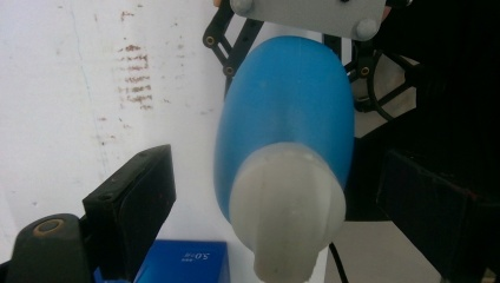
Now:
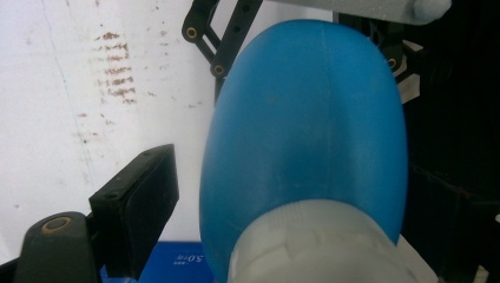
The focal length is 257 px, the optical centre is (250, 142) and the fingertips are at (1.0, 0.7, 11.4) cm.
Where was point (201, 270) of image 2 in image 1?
[208, 267]
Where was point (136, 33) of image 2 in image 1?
[155, 46]
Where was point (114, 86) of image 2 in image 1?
[133, 93]
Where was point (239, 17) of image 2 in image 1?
[247, 30]
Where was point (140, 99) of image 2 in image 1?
[156, 105]
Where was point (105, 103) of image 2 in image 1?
[124, 108]
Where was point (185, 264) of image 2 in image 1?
[193, 261]
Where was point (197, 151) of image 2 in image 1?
[208, 153]
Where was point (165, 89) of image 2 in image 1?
[180, 96]
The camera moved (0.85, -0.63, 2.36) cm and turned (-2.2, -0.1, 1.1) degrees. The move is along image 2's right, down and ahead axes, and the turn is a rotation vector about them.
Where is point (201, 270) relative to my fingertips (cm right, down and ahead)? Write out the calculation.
In image 1: (208, 267)
Lens distortion: small
Without the rotation = (208, 267) rotated by (2.2, 0.1, -1.1) degrees = (211, 256)
Parallax in y = 256 - 270 = -14 px
Pixels from centre = 256 - 142 = 114 px
Depth = (focal length * move down - pixels from centre * move ahead) / parallax = (257 * (-0.63) - 114 * 2.36) / (-14) = (-161.91 - 269.04) / (-14) = -430.95 / (-14) = 30.8 cm
Right of the camera ~ -5.9 cm
Down from the camera ~ 15.5 cm
From the fingertips = (right, down, depth) - fingertips = (-5.9, 15.5, 30.8) - (1.0, 0.7, 11.4) = (-6.9, 14.8, 19.4) cm
Between the fingers? no
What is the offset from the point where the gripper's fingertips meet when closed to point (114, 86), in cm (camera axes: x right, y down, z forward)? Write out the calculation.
In image 1: (133, 93)
Lens distortion: small
Without the rotation = (133, 93) rotated by (2.2, 0.1, -1.1) degrees = (132, 85)
Parallax in x = 132 - 114 = 18 px
Pixels from centre = 132 - 250 = -118 px
Depth = (focal length * move right - pixels from centre * move ahead) / parallax = (257 * 0.85 - (-118) * 2.36) / 18 = (218.45 - (-278.48)) / 18 = 496.93 / 18 = 27.6 cm
Right of the camera = (x - centre x) * depth / focal length = (114 - 250) * 27.6 / 257 = -14.6 cm
Down from the camera = (y - centre y) * depth / focal length = (86 - 142) * 27.6 / 257 = -6.0 cm
From the fingertips = (right, down, depth) - fingertips = (-14.6, -6.0, 27.6) - (1.0, 0.7, 11.4) = (-15.6, -6.7, 16.2) cm
Between the fingers? no
